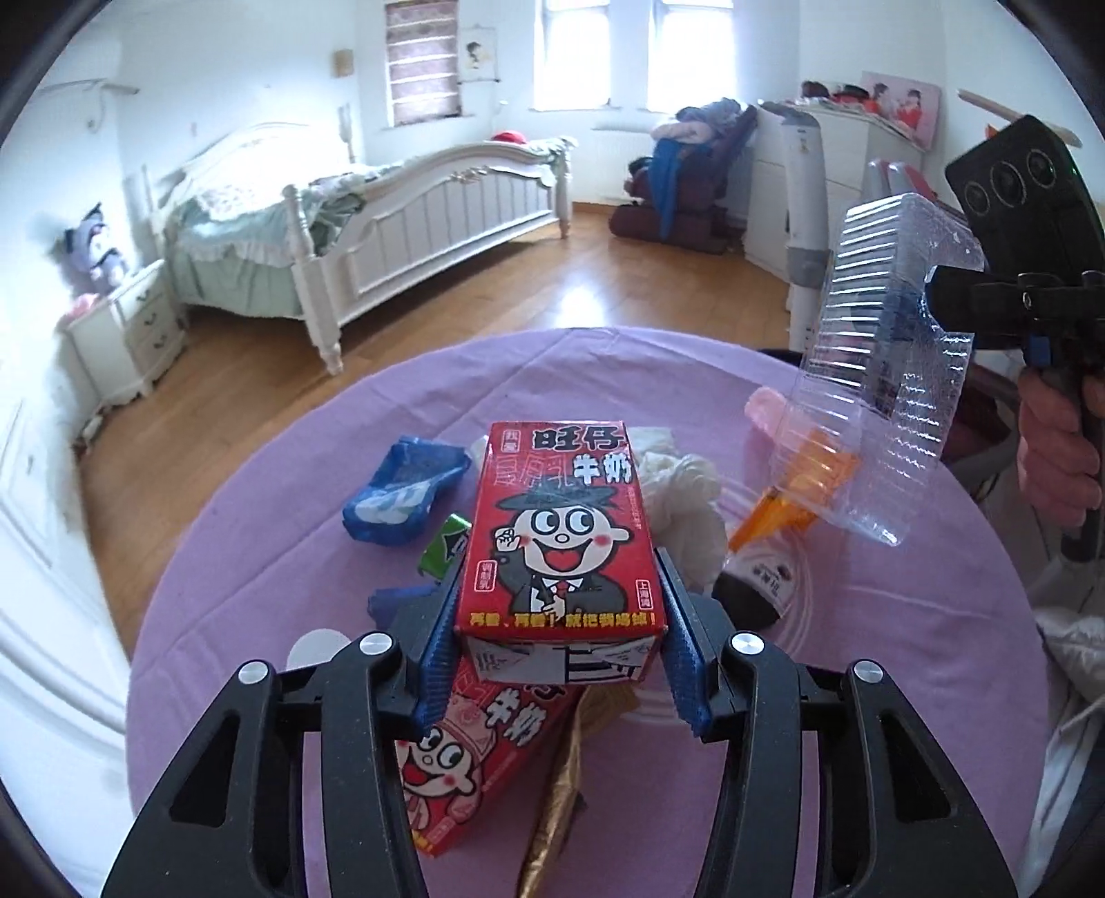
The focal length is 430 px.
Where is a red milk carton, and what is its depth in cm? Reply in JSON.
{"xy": [561, 599], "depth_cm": 9.3}
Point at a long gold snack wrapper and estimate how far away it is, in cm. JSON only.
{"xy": [600, 706], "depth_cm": 13.6}
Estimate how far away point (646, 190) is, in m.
2.22
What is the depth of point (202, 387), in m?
1.40
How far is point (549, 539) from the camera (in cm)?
10.5
